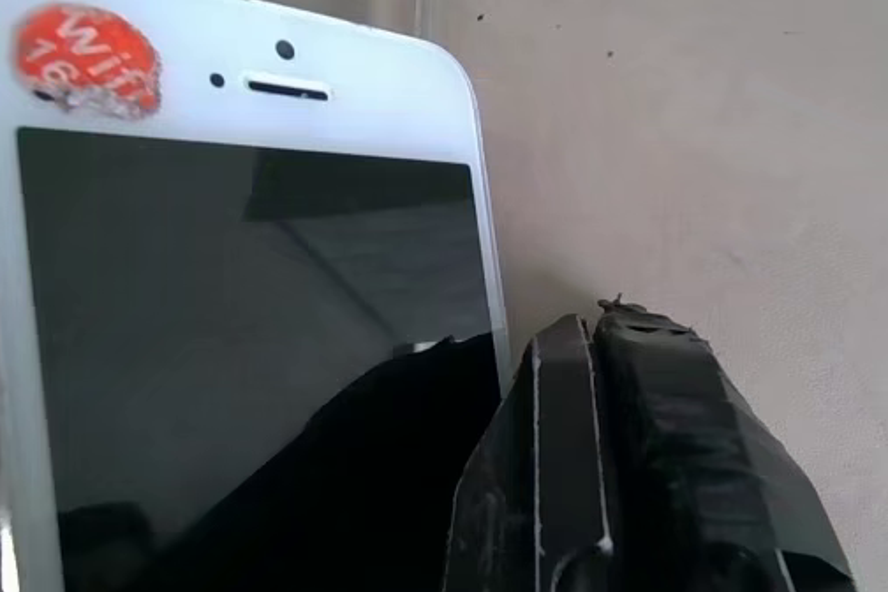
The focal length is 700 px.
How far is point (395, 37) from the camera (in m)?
0.099
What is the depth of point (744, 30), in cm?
12.1
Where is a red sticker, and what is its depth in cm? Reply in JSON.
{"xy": [87, 53], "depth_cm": 7.2}
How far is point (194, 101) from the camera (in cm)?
8.1
